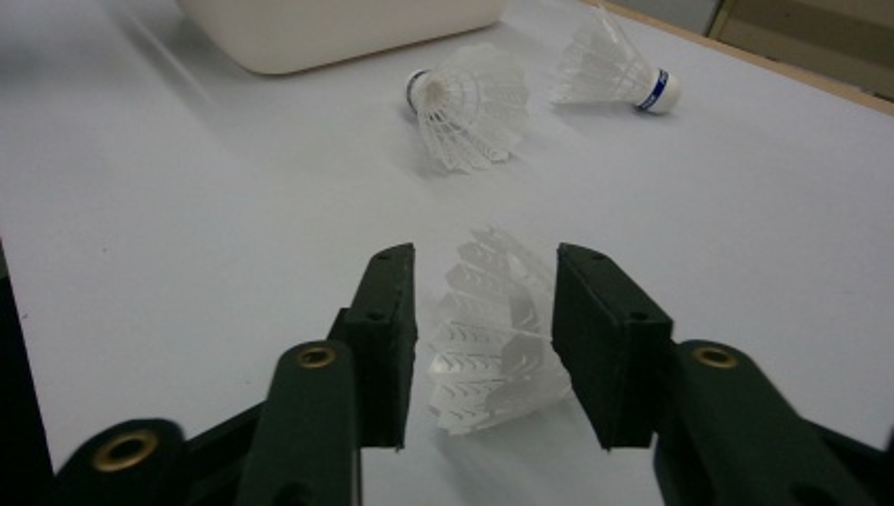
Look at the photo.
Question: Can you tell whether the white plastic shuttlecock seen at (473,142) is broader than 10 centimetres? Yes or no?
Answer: No

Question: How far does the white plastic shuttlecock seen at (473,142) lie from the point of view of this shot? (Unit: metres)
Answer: 0.265 metres

